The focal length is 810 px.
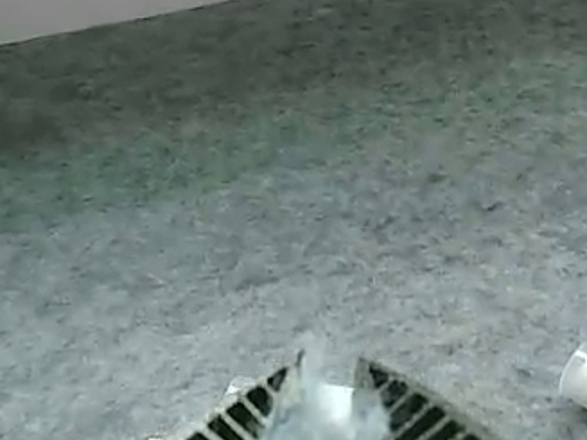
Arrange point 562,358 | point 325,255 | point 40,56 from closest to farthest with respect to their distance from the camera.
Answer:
1. point 562,358
2. point 325,255
3. point 40,56

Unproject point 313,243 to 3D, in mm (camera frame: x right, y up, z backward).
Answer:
(7, -9, -299)

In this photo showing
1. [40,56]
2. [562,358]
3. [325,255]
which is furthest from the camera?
[40,56]

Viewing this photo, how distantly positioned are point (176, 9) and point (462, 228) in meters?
0.226

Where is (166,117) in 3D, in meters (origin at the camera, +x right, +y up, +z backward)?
(-0.057, 0.046, -0.371)

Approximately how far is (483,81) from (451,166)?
0.215ft

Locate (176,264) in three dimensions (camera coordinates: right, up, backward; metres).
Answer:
(-0.042, -0.016, -0.297)

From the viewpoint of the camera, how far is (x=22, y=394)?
257 millimetres

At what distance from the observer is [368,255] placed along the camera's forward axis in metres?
0.292

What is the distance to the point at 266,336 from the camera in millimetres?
267

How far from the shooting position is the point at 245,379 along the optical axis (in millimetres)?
254

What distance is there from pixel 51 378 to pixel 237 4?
0.828ft

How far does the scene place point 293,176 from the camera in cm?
33.1

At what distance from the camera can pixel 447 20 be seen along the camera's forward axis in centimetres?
41.5

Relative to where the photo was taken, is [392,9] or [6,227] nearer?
[6,227]

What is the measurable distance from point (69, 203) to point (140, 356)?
9.1 cm

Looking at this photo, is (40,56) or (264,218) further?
(40,56)

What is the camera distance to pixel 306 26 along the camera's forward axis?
1.382 feet

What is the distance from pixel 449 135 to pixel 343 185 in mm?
55

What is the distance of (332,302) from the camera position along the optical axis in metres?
0.276

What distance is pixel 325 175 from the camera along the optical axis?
1.084 feet

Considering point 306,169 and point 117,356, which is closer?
point 117,356

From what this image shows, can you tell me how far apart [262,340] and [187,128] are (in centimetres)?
13.1
